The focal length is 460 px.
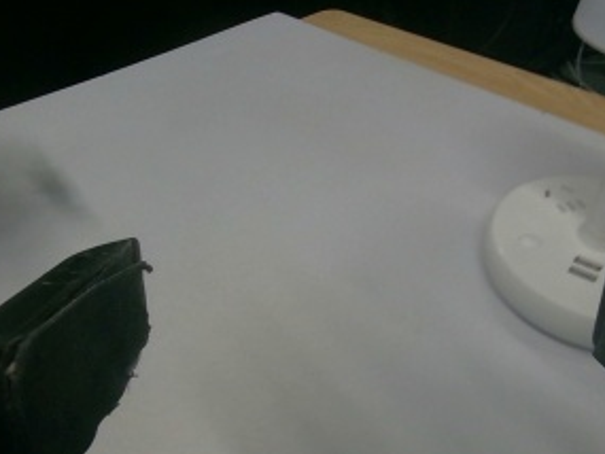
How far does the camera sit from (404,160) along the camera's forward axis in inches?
14.34

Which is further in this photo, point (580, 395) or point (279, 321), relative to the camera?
point (279, 321)

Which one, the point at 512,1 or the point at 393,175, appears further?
the point at 512,1

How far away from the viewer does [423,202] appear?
1.071 ft

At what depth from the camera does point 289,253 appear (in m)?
0.303

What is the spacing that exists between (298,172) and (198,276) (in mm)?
119

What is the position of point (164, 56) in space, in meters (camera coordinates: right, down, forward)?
(-0.164, -0.205, 0.560)

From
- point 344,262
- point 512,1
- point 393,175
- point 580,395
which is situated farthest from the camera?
point 512,1

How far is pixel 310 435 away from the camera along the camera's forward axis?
21.6cm

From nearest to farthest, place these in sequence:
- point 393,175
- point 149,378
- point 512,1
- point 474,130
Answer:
point 149,378
point 393,175
point 474,130
point 512,1

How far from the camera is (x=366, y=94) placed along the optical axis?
1.465 ft

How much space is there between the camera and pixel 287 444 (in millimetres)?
215

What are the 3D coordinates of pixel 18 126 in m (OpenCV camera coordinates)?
(-0.281, -0.100, 0.467)

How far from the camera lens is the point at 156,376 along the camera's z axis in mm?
248

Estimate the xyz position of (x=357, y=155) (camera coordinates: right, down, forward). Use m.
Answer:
(0.045, -0.058, 0.375)

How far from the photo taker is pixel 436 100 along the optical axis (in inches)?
16.74

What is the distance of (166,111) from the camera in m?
0.461

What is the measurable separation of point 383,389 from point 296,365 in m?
0.047

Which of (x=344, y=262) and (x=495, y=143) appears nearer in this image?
(x=344, y=262)

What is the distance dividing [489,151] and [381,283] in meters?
0.162

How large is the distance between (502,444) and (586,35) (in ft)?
0.576

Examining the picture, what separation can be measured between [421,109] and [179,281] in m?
0.264

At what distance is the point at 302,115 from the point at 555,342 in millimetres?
286
